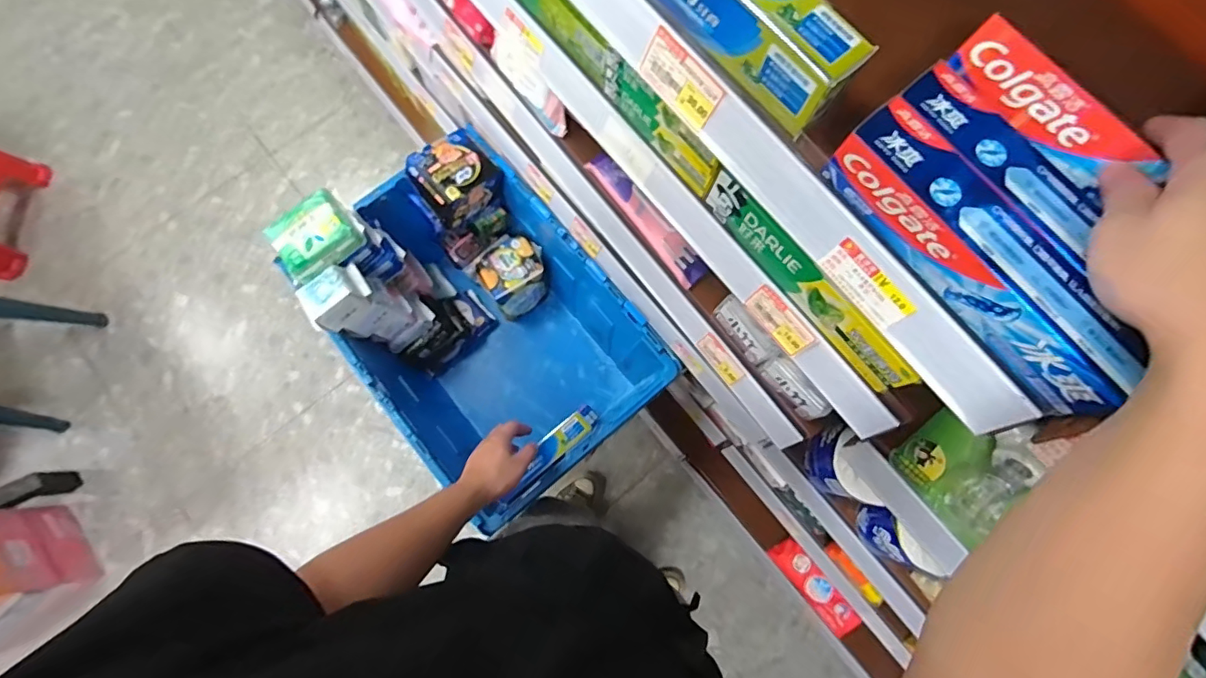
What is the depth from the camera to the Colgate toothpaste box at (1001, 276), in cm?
30.3
